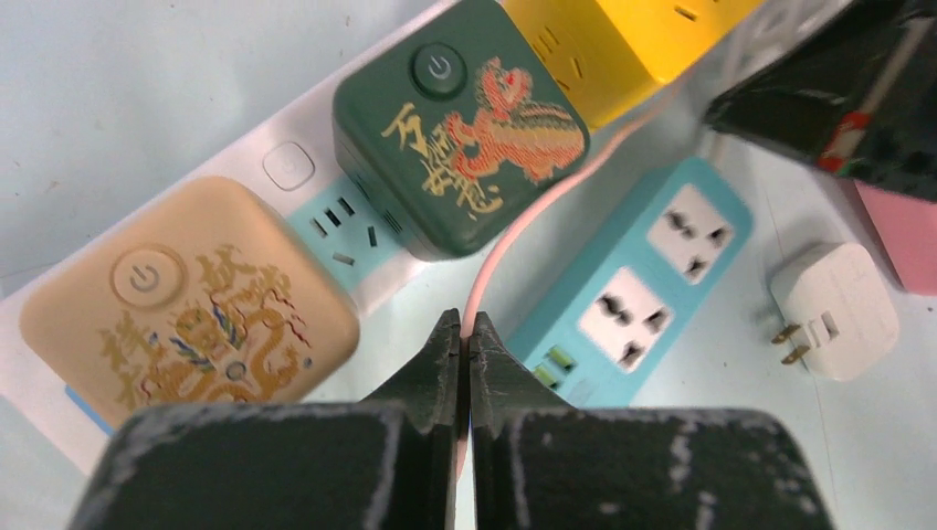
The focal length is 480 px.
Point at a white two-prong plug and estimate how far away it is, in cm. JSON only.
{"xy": [840, 307], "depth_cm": 24.6}
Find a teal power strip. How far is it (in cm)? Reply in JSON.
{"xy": [652, 287], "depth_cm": 20.3}
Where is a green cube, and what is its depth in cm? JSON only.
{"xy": [464, 122], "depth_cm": 12.5}
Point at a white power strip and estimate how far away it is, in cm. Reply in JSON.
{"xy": [254, 166], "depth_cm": 16.8}
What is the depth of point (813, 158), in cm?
16.9
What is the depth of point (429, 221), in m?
0.124
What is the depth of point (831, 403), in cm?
26.1
